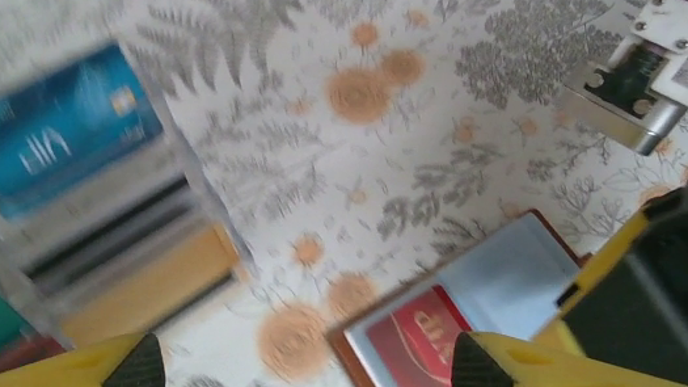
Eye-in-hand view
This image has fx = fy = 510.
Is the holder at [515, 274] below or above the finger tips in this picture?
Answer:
Above.
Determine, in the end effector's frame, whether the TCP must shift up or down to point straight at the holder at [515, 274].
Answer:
Down.
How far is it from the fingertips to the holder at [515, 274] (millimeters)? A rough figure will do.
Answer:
240 millimetres.
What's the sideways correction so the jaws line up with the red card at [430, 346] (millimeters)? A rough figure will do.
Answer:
Right: 71 millimetres.
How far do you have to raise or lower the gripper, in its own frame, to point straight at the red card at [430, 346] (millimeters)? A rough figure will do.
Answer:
Down: 138 millimetres.
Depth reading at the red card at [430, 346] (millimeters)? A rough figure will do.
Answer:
280 millimetres.
